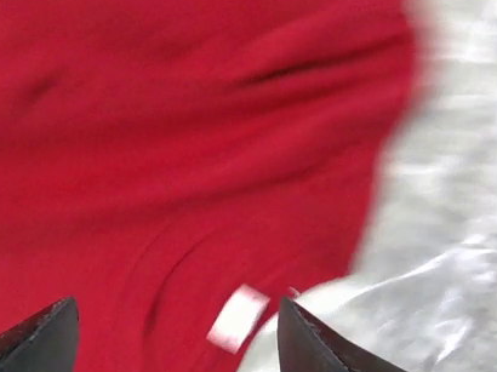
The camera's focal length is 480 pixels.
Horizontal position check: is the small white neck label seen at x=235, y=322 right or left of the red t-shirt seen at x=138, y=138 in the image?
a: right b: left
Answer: a
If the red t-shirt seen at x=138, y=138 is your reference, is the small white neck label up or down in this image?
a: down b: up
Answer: a
